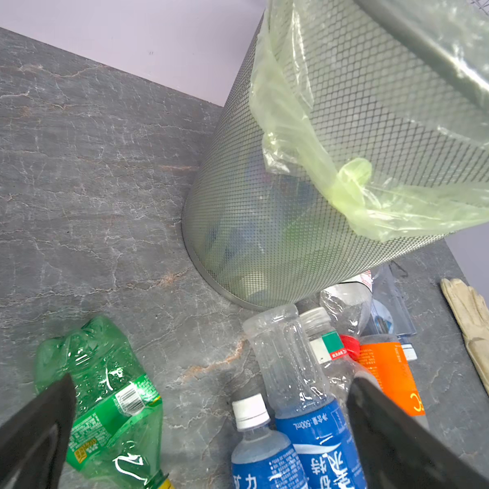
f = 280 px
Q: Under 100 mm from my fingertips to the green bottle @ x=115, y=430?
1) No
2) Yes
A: 1
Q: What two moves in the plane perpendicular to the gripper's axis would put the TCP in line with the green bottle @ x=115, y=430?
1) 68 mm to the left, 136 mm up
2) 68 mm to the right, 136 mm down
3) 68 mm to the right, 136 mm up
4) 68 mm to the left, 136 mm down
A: 4
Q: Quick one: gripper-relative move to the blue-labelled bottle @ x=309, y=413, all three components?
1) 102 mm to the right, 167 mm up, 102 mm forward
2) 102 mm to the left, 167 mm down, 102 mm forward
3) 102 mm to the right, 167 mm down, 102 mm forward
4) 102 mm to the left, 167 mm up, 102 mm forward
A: 3
